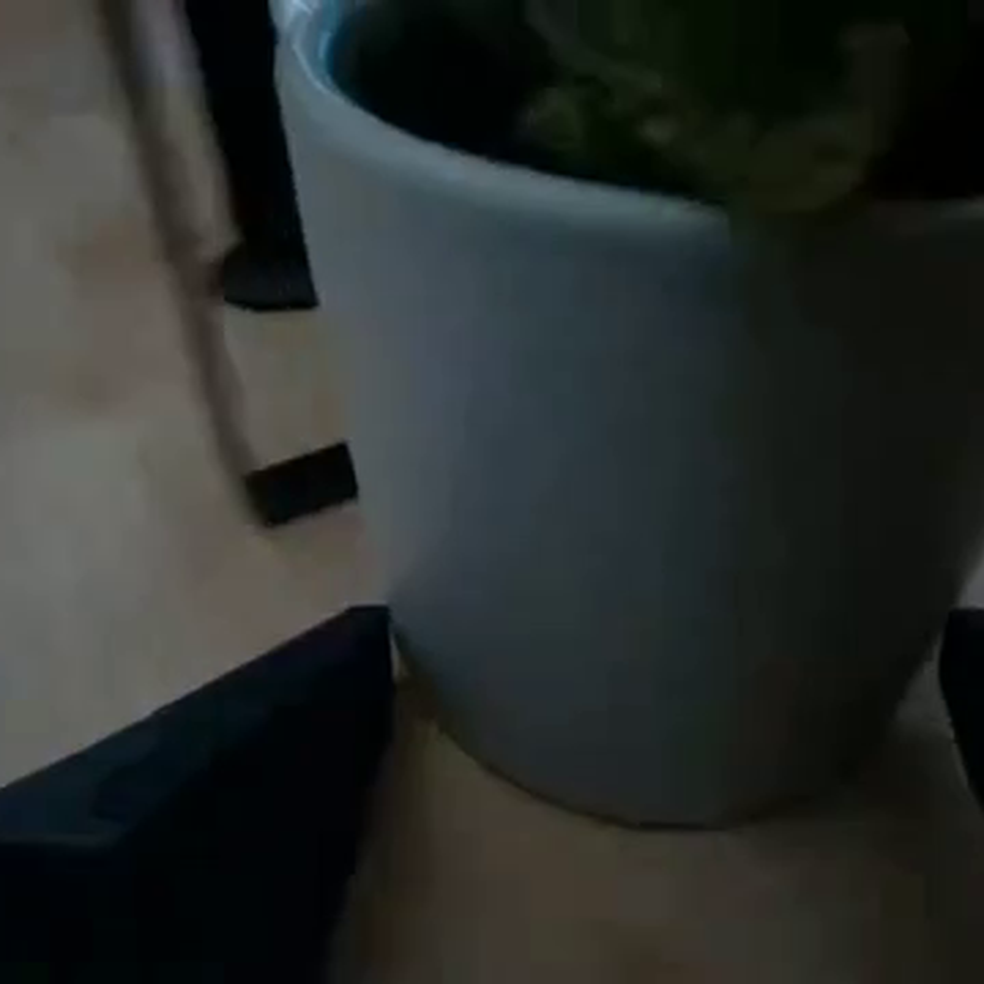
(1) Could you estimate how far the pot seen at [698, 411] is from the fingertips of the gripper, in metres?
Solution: 0.052 m
